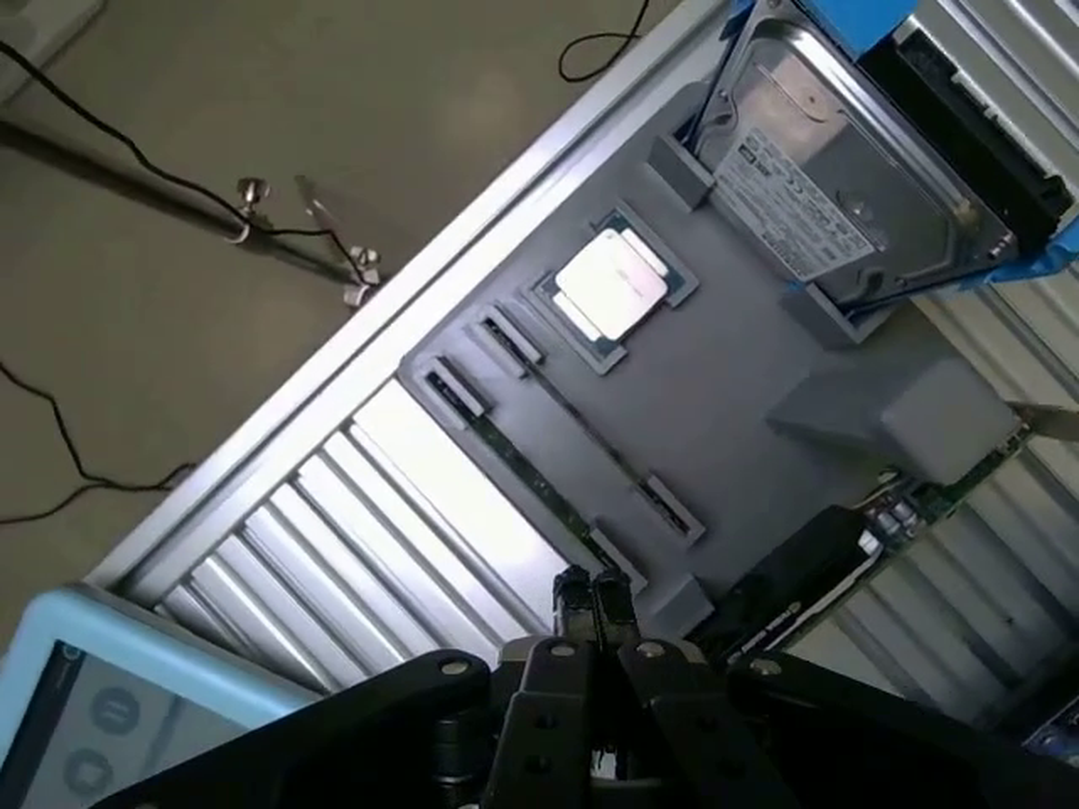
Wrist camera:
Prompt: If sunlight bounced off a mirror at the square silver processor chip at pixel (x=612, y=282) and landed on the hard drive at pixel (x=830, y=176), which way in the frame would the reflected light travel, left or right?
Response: right

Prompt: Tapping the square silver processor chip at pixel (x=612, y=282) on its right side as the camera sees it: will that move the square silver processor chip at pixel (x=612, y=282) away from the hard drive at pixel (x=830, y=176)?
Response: yes

